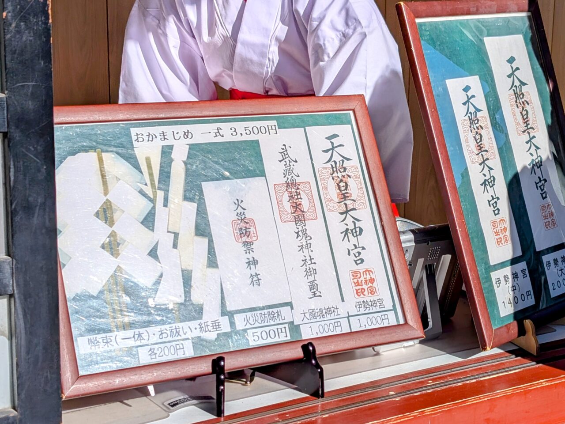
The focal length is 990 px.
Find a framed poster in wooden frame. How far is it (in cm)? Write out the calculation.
Pixel: (221, 236)
Endpoints: (60, 251), (393, 222)
Span in pixels = √((393 − 60)² + (251 − 222)²) = 334 px
Actual span ≈ 42.8 cm
Depth = focal length × actual span / span in pixels = 990 × 42.8 / 334 = 126.9 cm
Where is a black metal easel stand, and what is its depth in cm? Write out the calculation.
Pixel: (280, 372)
Endpoints: (216, 382), (322, 369)
Span in pixels = √((322 − 216)² + (382 − 369)²) = 107 px
Actual span ≈ 13.6 cm
Depth = focal length × actual span / span in pixels = 990 × 13.6 / 107 = 125.8 cm
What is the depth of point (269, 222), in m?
1.300
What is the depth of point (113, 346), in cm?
117.4
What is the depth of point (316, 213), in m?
1.327
